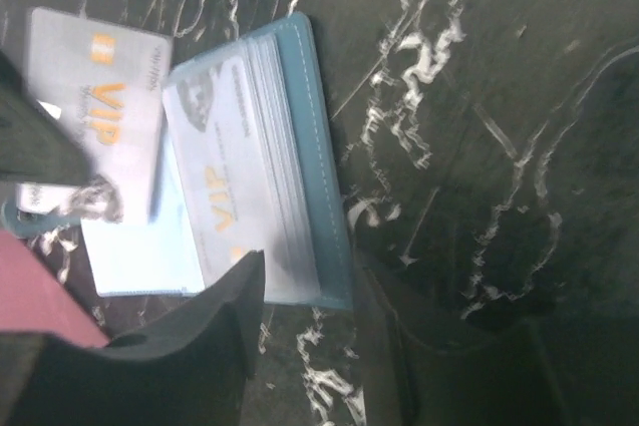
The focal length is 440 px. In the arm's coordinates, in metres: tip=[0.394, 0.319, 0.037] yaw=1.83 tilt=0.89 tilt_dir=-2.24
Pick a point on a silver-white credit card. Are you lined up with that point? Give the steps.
Silver-white credit card: at (95, 72)
Where the gripper would land if lowered straight down: (314, 244)
Gap right in the picture: about -0.094 m
Gap up in the picture: about 0.064 m
Picture right, in the arm's axes = (cos(yaw), sin(yaw)) = (cos(1.83), sin(1.83)) = (-0.256, 0.967)
Picture up, in the arm's axes = (-sin(yaw), cos(yaw)) = (-0.967, -0.256)
Move = gap right * picture right + gap up * picture up = -0.094 * (-0.256, 0.967) + 0.064 * (-0.967, -0.256) = (-0.038, -0.107) m
New position = tip + move = (0.394, 0.319) + (-0.038, -0.107) = (0.356, 0.212) m
Distance to move = sqrt((-0.038)^2 + (-0.107)^2) = 0.114 m
Lined up (within 0.02 m)? 0.114 >= 0.02, so no
